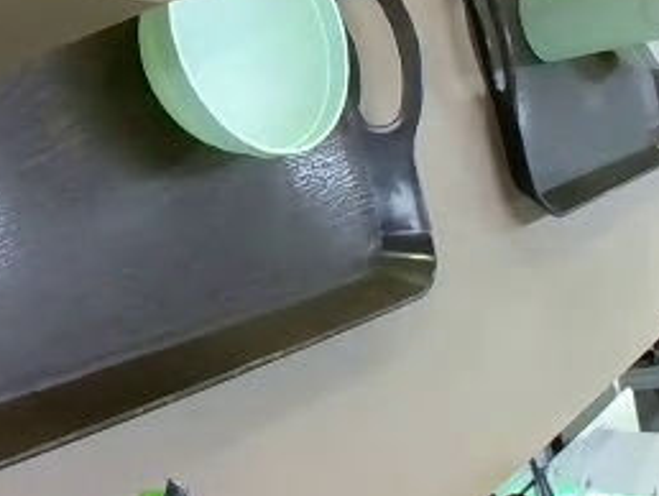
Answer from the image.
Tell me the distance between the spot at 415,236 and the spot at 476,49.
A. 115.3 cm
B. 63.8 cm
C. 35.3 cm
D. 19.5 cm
D.
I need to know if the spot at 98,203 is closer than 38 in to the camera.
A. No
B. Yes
B.
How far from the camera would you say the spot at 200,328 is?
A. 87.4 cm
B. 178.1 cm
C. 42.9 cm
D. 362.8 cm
C.
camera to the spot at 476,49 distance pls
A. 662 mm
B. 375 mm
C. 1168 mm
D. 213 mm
A.
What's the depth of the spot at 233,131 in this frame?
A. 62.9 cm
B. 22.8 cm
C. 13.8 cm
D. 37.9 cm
D.
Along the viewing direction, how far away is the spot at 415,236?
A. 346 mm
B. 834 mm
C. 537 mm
C.
